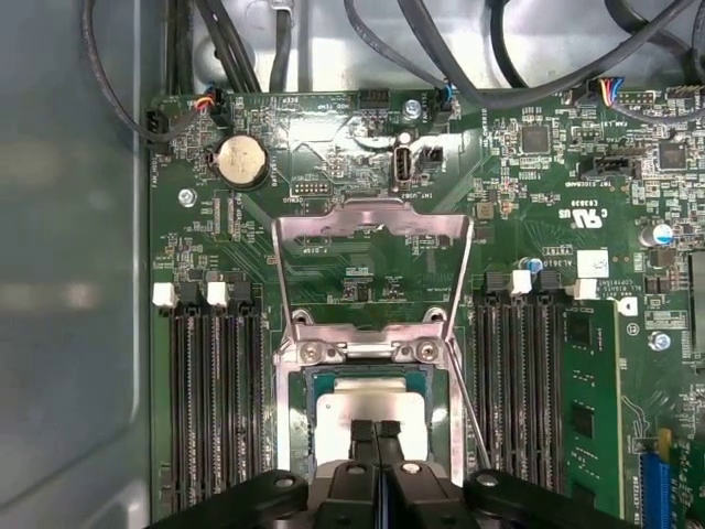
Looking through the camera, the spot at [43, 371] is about 122 mm away.
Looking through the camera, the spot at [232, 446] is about 177 mm away.
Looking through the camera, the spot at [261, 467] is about 177 mm away.
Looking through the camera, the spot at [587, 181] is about 182 mm away.
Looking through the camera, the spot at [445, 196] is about 182 mm away.
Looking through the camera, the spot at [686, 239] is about 181 mm away.
